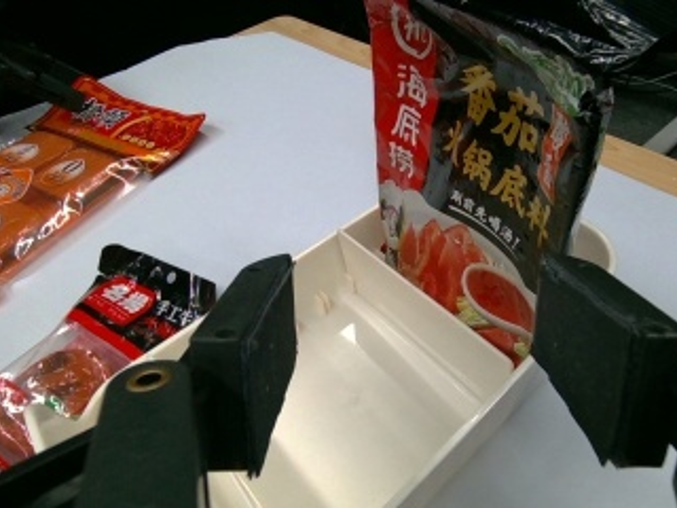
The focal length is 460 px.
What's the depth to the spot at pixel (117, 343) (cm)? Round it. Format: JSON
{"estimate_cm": 30}
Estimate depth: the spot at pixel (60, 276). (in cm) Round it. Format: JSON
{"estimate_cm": 36}
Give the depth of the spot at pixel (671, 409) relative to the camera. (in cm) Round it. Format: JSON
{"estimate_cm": 7}
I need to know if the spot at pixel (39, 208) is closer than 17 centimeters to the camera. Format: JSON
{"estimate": false}
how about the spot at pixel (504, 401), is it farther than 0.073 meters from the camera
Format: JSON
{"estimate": true}
